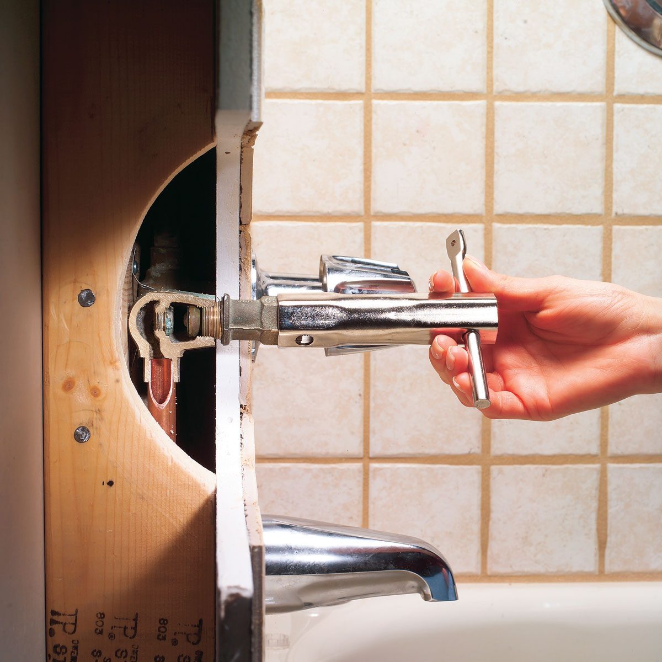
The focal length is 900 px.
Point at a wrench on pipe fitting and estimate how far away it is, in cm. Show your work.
Position in the image: (471, 334)
Edges: (454, 232), (483, 408)
Size in the image = √((483 − 454)² + (408 − 232)²) = 178 px
Physical size ≈ 11.0 cm
Depth = focal length × physical size / size in the image = 900 × 11.0 / 178 = 55.6 cm
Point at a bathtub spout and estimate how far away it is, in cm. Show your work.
Position in the image: (347, 565)
Edges: (266, 560), (451, 572)
Size in the image = √((451 − 266)² + (572 − 560)²) = 185 px
Physical size ≈ 11.9 cm
Depth = focal length × physical size / size in the image = 900 × 11.9 / 185 = 57.9 cm
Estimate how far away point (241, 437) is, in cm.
52.2
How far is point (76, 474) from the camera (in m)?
0.508
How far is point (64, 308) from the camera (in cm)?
50.2
